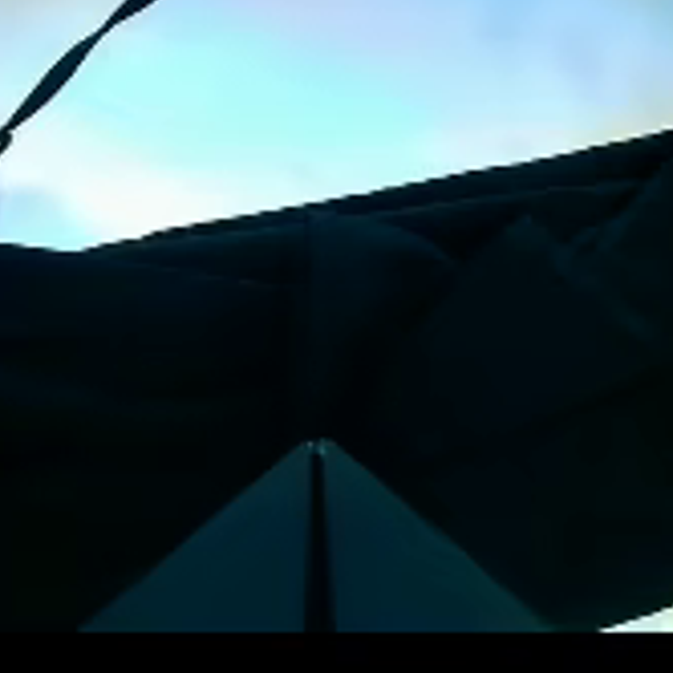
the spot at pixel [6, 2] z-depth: 438mm.
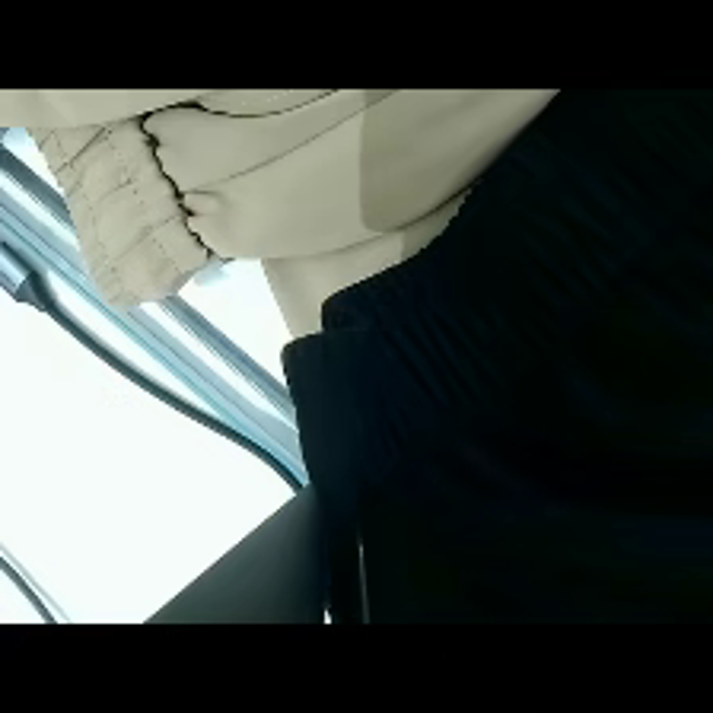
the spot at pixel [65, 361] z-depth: 319mm.
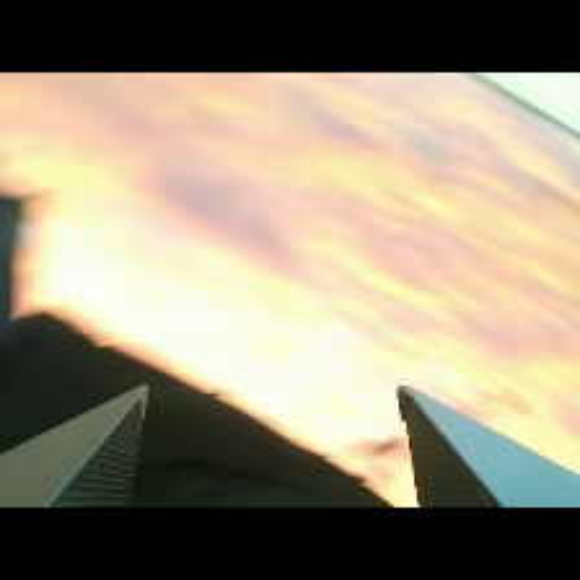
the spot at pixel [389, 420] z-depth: 427mm.
